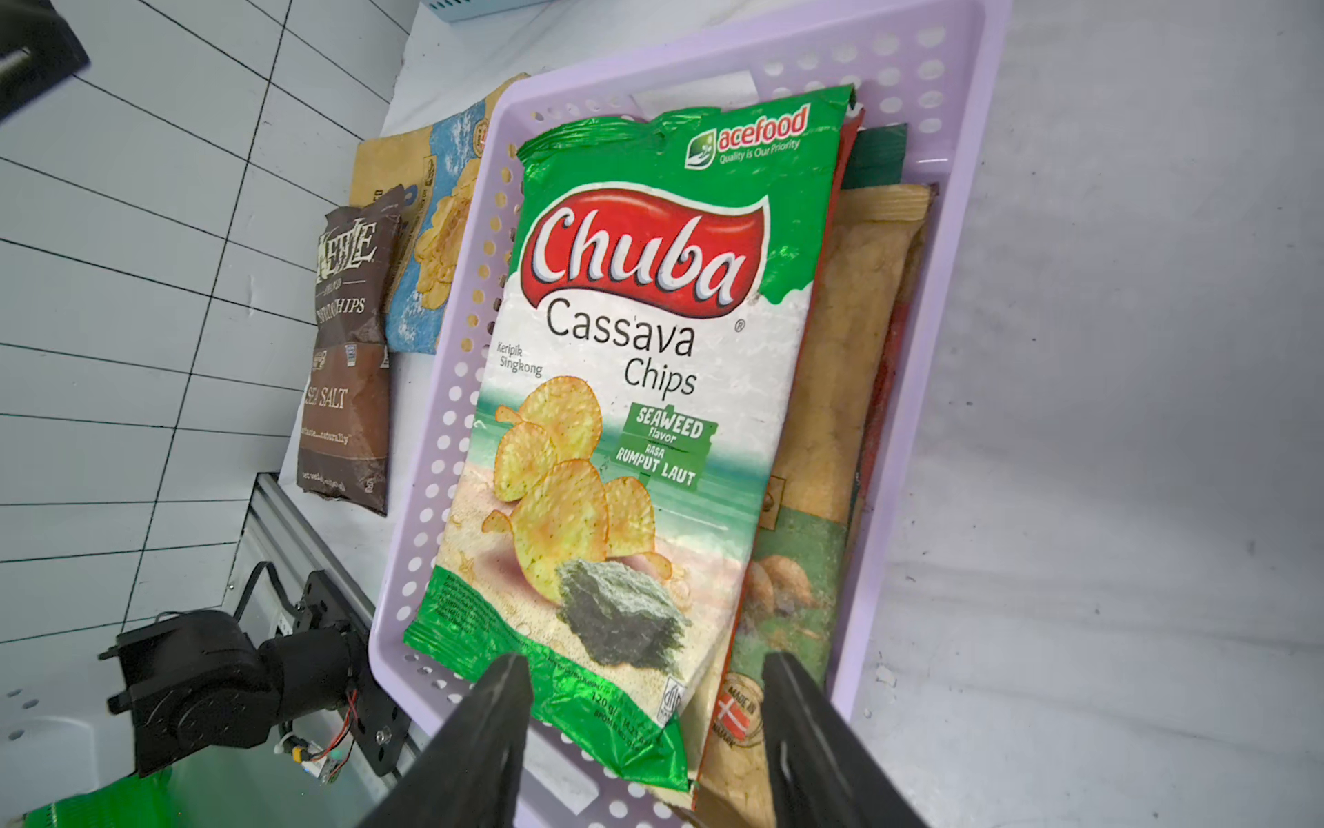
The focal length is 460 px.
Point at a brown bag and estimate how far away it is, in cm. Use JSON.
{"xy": [347, 398], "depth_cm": 42.9}
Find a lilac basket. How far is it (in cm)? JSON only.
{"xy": [917, 53], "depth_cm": 18.0}
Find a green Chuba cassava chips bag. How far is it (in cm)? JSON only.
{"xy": [669, 239], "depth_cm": 21.9}
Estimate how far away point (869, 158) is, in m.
0.215
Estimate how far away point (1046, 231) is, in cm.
20.0
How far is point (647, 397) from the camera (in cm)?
21.7
